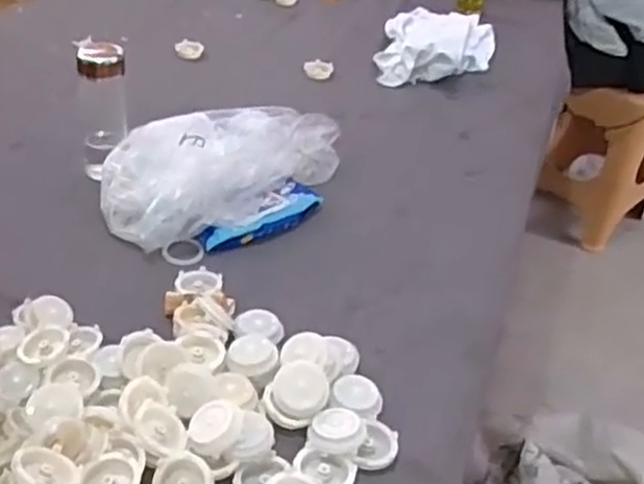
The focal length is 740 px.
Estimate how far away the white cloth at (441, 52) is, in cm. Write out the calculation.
Edges: (372, 57), (495, 39)
Real span ≈ 26.3 cm
Span in the image = √((495 - 372)² + (57 - 39)²) = 124 px
Depth = focal length · real span / span in the image = 740 · 26.3 / 124 = 157.0 cm
